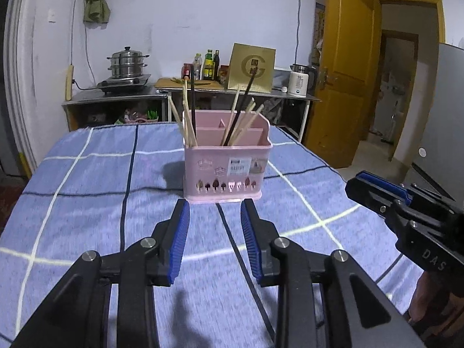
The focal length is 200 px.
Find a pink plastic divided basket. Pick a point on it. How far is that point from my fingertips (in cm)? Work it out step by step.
Where the fingertips would meet: at (216, 205), depth ≈ 13.1 cm
Pink plastic divided basket: at (219, 174), depth ≈ 33.2 cm
Forward = object depth - fingertip depth = 33.2 - 13.1 = 20.1 cm
Right of the fingertips ≈ 0.5 cm
Down from the fingertips ≈ 0.0 cm
Straight-line distance = sqrt(forward^2 + right^2 + down^2) = sqrt(20.1^2 + 0.5^2 + 0.0^2) = 20.1 cm
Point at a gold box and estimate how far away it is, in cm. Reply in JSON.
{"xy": [247, 58], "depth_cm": 115.4}
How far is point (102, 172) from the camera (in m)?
0.39
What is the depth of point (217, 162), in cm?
32.0
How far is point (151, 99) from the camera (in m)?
1.24
